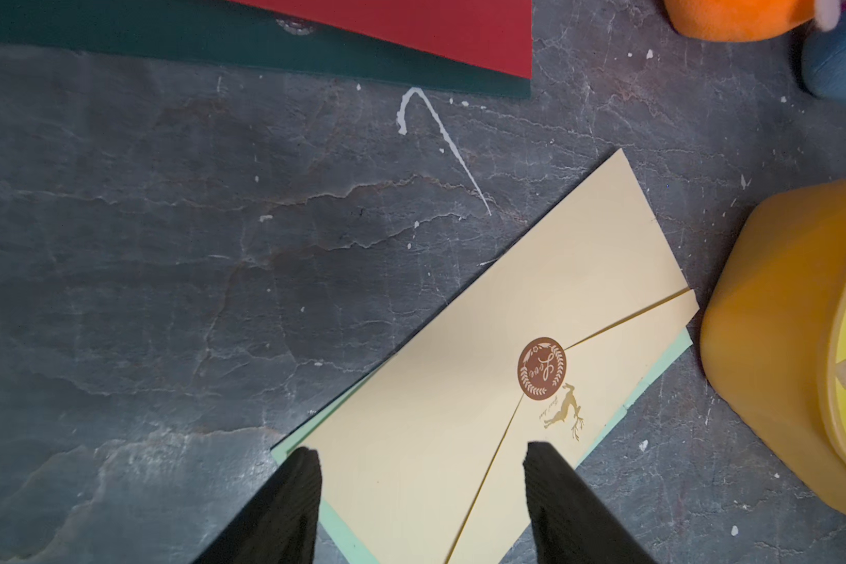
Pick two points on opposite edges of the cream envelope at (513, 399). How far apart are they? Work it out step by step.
Physical size ≈ 23.2 cm
Edges: (339, 550), (676, 260)
Size in pixels = √((676 - 339)² + (550 - 260)²) = 445 px
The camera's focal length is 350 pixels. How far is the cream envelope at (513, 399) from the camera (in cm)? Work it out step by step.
Depth = focal length · physical size / size in pixels = 350 · 23.2 / 445 = 18.2 cm
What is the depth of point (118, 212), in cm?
12.1
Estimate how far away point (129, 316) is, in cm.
12.3
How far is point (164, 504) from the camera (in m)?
0.126
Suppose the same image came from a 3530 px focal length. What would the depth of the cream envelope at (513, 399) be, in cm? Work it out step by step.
Depth = focal length · physical size / size in pixels = 3530 · 23.2 / 445 = 184.0 cm
